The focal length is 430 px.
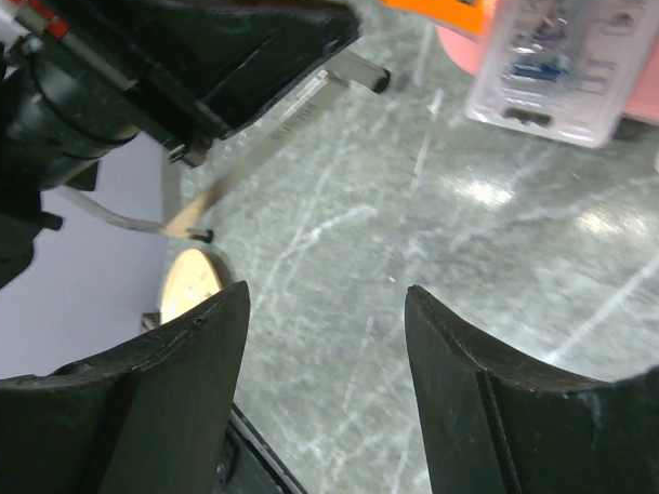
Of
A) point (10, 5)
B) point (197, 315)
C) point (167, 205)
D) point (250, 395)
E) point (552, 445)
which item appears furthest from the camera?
point (167, 205)

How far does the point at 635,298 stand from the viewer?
0.254 metres

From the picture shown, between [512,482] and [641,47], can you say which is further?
[641,47]

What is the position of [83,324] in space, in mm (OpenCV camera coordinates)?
(-441, 140, 770)

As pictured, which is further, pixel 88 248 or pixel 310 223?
pixel 88 248

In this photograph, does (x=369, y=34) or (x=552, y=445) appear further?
(x=369, y=34)

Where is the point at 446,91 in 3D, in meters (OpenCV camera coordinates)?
(0.103, -0.137, 0.368)

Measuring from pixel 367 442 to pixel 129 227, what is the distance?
1.404 feet

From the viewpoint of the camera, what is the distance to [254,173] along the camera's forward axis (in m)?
0.587

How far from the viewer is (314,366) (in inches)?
18.33

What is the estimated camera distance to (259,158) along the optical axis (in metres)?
0.473

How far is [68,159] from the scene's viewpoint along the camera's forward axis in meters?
0.228

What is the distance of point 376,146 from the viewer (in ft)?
1.394

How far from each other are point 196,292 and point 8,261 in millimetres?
417

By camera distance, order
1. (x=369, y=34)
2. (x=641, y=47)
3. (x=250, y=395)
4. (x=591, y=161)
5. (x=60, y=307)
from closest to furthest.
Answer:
1. (x=641, y=47)
2. (x=591, y=161)
3. (x=369, y=34)
4. (x=250, y=395)
5. (x=60, y=307)

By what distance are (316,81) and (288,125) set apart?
59 millimetres

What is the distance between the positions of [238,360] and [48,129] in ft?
0.531

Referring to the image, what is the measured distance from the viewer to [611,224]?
267 mm

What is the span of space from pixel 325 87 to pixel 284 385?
13.15 inches

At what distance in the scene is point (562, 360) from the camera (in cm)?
28.2

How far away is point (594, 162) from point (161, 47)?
0.268 meters

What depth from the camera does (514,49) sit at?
291mm

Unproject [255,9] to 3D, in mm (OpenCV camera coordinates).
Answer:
(-31, -101, 178)
